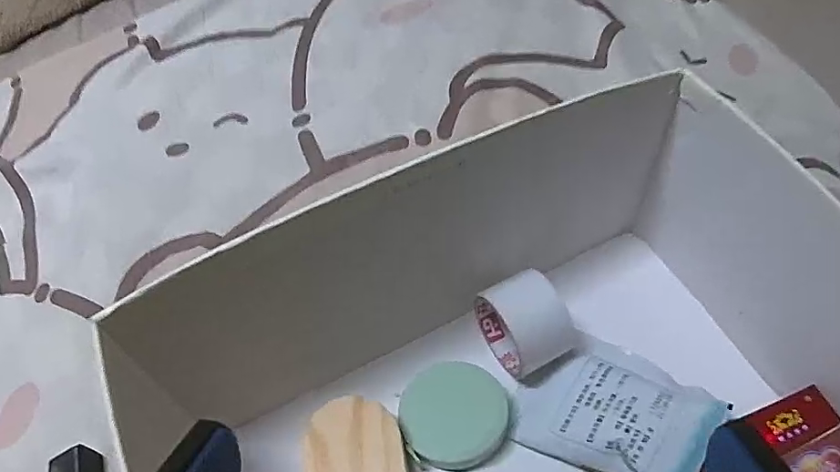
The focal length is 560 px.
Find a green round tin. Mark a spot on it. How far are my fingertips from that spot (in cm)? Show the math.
Where the fingertips would meet: pixel (467, 411), depth ~ 13.1 cm
Green round tin: pixel (456, 416), depth ~ 24.0 cm
Forward = object depth - fingertip depth = 24.0 - 13.1 = 10.9 cm
Right of the fingertips ~ -0.5 cm
Down from the fingertips ~ 3.2 cm
Total distance = sqrt(forward**2 + right**2 + down**2) = sqrt(10.9**2 + (-0.5)**2 + 3.2**2) = 11.4 cm
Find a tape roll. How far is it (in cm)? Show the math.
Position in the image: (525, 321)
Edge pixels: (504, 280), (548, 368)
Span in the image = sqrt((548 - 504)**2 + (368 - 280)**2) = 98 px
Physical span ~ 4.5 cm
Distance from the camera = focal length * physical span / span in the image = 560 * 4.5 / 98 = 25.7 cm
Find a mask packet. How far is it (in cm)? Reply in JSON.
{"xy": [624, 424], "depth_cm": 22.7}
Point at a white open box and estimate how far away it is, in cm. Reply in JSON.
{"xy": [402, 207], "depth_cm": 20.1}
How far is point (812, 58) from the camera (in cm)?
42.9
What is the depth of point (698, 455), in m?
0.220
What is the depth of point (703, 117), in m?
0.228
